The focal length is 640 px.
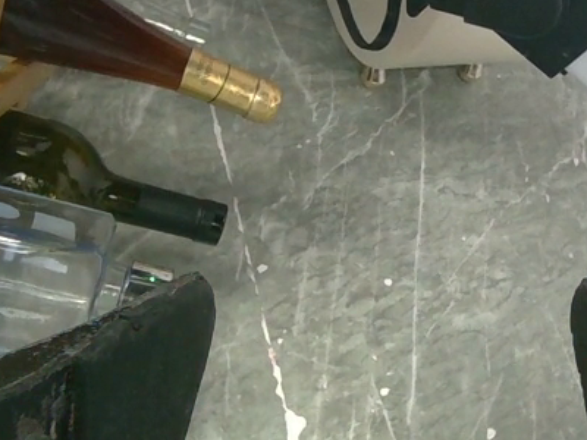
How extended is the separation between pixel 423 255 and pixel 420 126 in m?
0.139

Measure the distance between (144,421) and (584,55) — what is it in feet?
0.684

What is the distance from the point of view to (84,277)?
12.58 inches

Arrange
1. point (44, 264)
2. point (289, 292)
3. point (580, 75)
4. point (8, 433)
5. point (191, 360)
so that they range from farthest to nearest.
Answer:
point (289, 292) → point (44, 264) → point (580, 75) → point (191, 360) → point (8, 433)

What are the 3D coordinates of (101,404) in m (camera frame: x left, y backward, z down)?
(0.028, -0.102, 0.028)

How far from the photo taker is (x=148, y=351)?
0.118 meters

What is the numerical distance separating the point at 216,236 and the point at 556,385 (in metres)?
0.358

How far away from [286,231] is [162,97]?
0.499 feet

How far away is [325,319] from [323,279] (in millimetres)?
34

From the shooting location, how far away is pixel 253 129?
572mm

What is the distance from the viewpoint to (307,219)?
555 millimetres

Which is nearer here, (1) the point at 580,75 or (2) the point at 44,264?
(1) the point at 580,75

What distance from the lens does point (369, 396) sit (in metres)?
0.514

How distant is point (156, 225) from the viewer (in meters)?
0.429

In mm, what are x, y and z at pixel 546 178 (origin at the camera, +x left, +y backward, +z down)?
(-278, -662, -46)

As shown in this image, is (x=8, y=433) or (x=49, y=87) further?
(x=49, y=87)

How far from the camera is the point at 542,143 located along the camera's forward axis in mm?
679

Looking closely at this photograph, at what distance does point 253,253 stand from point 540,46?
33.1 cm

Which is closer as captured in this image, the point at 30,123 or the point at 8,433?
the point at 8,433

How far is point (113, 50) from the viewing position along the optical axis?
1.280ft

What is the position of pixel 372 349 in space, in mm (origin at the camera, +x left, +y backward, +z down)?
(-67, -530, 109)

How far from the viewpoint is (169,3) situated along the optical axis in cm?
59.3

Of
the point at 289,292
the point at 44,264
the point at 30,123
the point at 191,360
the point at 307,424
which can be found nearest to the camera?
the point at 191,360
